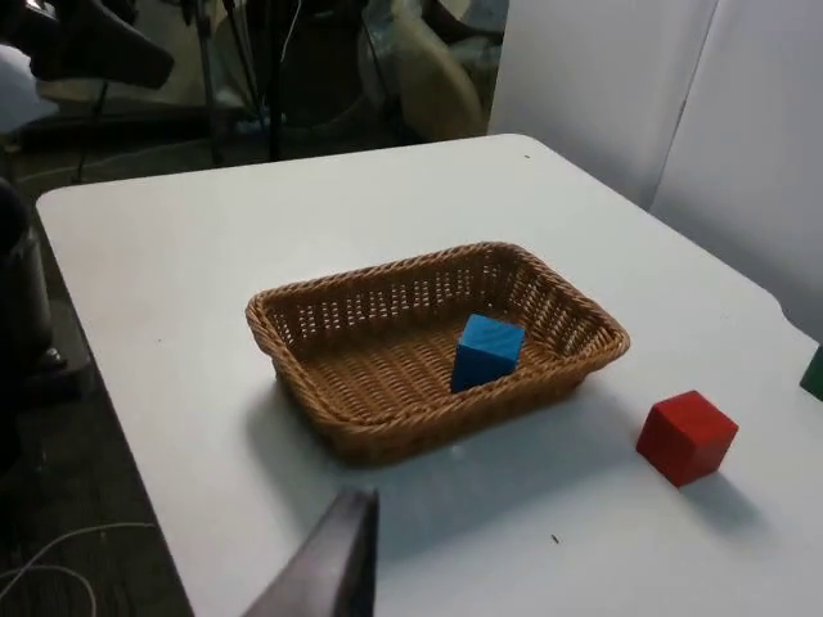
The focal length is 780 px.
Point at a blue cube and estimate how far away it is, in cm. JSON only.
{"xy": [488, 351], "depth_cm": 63.7}
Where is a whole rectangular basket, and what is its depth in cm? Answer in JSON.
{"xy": [436, 346], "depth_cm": 73.1}
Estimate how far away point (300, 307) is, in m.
0.678
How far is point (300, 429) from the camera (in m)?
0.631
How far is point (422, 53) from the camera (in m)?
2.171
